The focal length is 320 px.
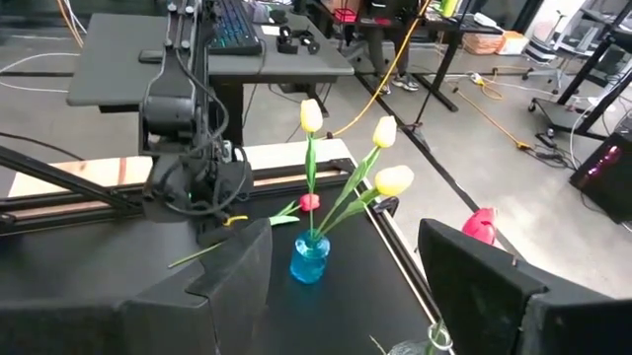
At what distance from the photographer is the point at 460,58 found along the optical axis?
13.505 ft

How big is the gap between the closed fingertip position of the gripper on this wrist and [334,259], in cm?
55.8

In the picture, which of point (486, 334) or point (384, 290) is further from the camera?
point (384, 290)

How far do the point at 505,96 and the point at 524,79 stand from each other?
805 mm

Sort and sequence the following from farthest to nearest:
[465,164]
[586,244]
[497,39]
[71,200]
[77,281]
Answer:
[497,39]
[465,164]
[586,244]
[71,200]
[77,281]

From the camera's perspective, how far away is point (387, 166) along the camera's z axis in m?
2.259

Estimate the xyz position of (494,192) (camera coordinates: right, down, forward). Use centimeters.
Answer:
(122.3, 11.0, 226.5)

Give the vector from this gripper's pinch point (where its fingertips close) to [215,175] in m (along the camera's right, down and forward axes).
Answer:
(-0.170, -0.022, 0.372)

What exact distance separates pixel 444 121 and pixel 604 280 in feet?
5.265

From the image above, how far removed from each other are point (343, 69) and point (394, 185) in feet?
2.298

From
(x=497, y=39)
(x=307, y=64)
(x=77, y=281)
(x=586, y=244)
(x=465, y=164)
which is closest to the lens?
(x=77, y=281)

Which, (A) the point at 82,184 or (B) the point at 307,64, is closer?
(A) the point at 82,184

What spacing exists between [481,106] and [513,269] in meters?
3.605

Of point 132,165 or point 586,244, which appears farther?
point 586,244

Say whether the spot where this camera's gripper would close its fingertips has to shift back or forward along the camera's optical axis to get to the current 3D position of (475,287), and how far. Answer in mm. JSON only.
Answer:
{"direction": "back", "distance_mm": 35}

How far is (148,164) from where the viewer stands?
73.9cm

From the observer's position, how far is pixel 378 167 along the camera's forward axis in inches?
87.87

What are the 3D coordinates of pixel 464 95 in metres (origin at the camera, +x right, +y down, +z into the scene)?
(1.500, -0.866, 3.357)

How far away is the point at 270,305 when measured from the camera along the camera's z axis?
1.830 feet

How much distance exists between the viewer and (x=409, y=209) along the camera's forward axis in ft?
6.508

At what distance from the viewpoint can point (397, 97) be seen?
306.2 centimetres

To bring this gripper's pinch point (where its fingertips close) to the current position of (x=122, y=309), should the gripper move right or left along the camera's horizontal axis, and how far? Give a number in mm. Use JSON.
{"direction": "left", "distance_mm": 33}

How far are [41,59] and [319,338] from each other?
3085 mm

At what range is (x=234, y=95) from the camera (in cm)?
94.1

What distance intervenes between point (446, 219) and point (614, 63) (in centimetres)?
259.0

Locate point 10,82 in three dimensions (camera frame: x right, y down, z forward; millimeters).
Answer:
(-2132, -649, 2171)

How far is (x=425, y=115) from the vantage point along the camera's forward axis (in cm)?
291.2
